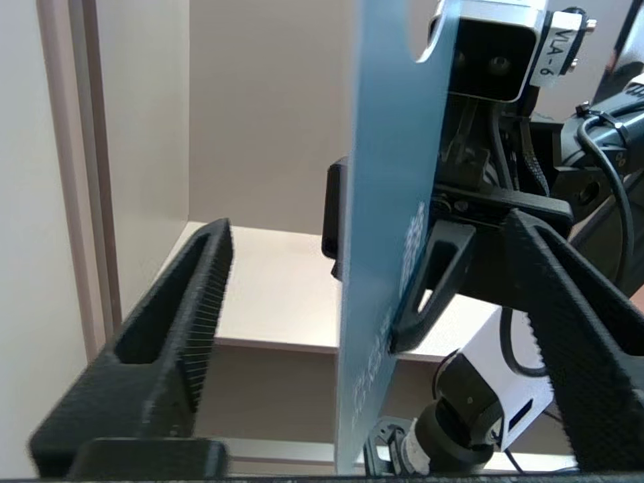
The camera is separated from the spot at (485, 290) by 21 centimeters.
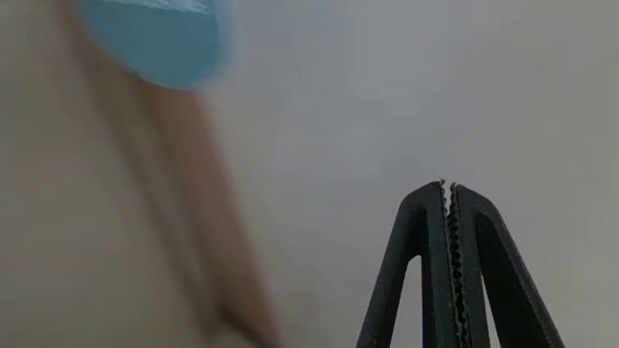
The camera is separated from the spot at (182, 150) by 97 centimeters.
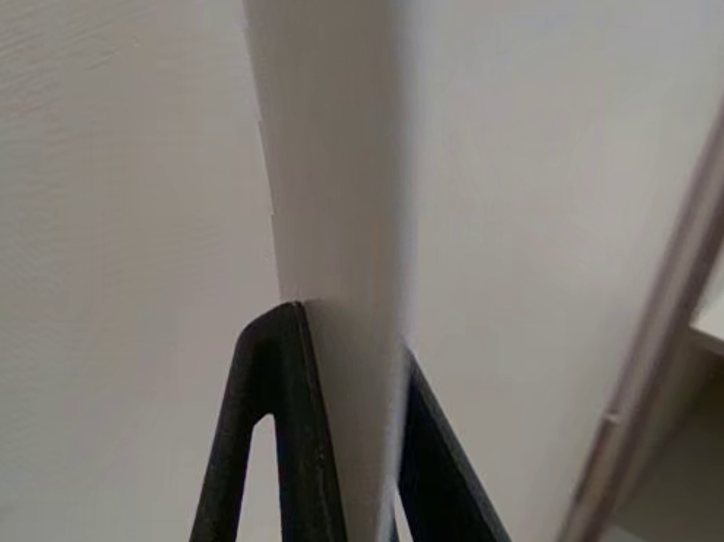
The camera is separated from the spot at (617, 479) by 100 centimeters.
